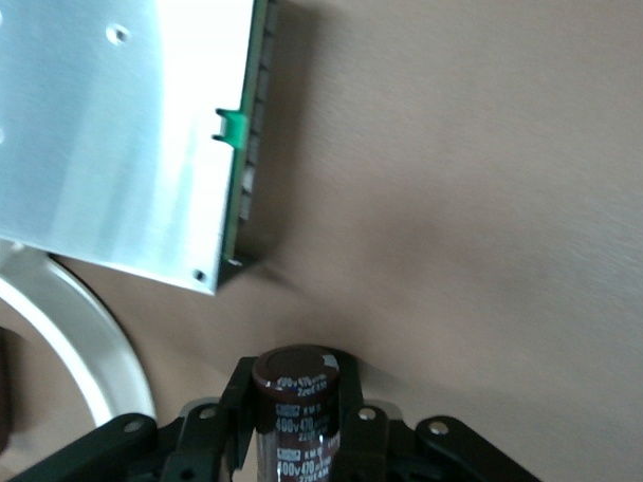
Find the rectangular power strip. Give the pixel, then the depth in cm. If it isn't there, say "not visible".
not visible
depth from camera for the capacitor
(in cm)
If it isn't there, say "not visible".
Around 12.8 centimetres.
